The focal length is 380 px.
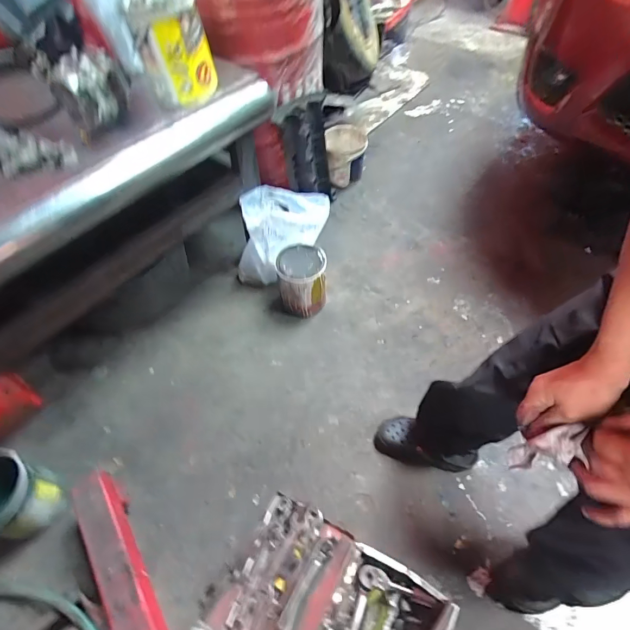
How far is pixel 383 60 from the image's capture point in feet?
6.960

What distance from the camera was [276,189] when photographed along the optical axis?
4.070ft

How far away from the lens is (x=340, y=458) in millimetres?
1079

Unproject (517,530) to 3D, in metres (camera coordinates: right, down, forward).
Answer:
(0.521, 0.555, 0.973)

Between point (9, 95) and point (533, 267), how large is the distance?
1.842 m

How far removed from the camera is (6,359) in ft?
3.548

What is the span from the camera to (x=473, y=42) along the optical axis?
2209mm

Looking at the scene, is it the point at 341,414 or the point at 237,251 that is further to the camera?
the point at 237,251

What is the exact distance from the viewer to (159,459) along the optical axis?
43.26 inches

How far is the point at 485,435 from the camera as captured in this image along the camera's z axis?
2.726 ft

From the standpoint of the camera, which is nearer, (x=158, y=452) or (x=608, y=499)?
(x=608, y=499)

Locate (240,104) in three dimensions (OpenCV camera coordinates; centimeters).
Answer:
(-19.7, -55.8, 100.4)

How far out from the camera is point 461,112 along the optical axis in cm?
199.4

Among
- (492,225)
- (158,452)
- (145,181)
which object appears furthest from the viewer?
(492,225)

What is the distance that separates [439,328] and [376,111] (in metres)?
1.329

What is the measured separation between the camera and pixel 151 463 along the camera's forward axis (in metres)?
1.089

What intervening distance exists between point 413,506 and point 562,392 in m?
0.723

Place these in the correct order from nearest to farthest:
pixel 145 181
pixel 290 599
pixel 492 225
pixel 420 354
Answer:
pixel 290 599 → pixel 145 181 → pixel 420 354 → pixel 492 225

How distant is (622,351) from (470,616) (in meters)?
0.829

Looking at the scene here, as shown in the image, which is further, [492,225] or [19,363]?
[492,225]

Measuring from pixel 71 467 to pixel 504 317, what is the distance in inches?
56.68

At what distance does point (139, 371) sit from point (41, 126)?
74.4 cm

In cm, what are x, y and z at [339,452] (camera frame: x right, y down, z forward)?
(6.9, 39.6, 108.7)
